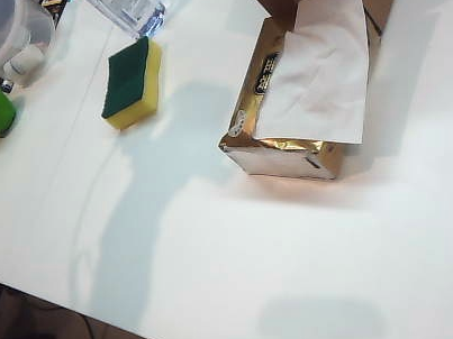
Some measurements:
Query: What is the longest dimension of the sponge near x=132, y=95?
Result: 0.114 metres
